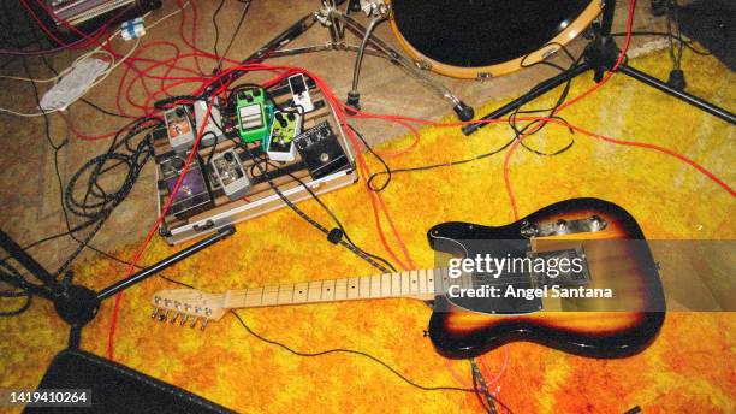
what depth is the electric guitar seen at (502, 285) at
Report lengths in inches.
Around 41.6 in.
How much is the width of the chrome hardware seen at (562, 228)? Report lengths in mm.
Something like 27 mm.
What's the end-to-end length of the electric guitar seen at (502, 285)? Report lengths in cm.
around 92.2 cm
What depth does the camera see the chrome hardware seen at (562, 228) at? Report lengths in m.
I'd say 1.086 m.
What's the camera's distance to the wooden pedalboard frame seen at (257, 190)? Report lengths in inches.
51.0 in, roughly.
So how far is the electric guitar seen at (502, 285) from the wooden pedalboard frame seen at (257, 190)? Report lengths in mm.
Best guess: 575 mm.
